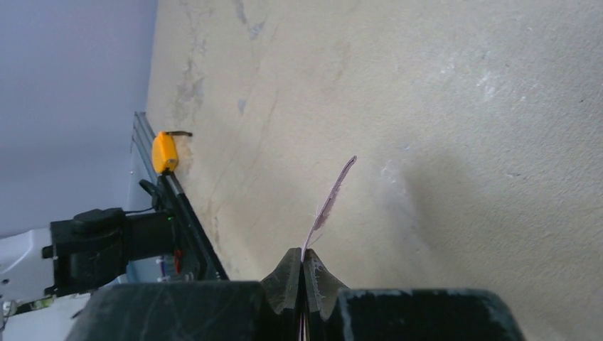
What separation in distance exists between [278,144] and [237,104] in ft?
0.278

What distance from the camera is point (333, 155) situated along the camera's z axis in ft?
0.707

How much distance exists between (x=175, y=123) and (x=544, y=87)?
1.482ft

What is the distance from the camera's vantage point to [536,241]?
0.418 feet

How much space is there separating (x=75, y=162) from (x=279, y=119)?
0.558 m

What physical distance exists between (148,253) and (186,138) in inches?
6.55

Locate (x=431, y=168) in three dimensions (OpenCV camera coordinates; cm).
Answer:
(6.5, -0.3, 16.1)

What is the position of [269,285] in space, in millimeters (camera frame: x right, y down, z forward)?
(-11, 32, 89)

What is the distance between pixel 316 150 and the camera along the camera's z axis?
22.8 centimetres

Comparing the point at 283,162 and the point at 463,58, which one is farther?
the point at 283,162

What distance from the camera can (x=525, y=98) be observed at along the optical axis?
0.420 ft

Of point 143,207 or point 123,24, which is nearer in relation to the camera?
point 123,24

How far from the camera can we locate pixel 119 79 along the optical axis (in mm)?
563

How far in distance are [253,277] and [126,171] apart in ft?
1.708

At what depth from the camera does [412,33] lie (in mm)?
165

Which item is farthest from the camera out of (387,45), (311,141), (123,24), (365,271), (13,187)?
(13,187)

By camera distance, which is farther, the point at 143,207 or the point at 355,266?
the point at 143,207

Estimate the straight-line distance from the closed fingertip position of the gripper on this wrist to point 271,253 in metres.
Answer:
0.142

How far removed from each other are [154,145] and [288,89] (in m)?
0.326

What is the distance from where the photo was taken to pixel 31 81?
49.3 centimetres

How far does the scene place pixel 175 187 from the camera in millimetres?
463

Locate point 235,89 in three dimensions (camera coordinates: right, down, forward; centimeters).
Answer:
(-7.3, -8.8, 31.7)

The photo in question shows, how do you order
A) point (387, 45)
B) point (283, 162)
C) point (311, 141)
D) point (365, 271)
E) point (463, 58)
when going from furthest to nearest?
point (283, 162)
point (311, 141)
point (365, 271)
point (387, 45)
point (463, 58)

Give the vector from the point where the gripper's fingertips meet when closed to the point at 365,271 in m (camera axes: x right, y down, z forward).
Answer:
(0.040, 0.026, 0.052)

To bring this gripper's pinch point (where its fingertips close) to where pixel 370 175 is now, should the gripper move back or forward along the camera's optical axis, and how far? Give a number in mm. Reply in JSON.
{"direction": "forward", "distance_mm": 45}

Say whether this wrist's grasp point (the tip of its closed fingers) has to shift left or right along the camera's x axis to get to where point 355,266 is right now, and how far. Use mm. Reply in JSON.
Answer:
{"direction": "right", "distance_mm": 35}

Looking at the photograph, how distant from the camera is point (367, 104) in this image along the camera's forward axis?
190 mm
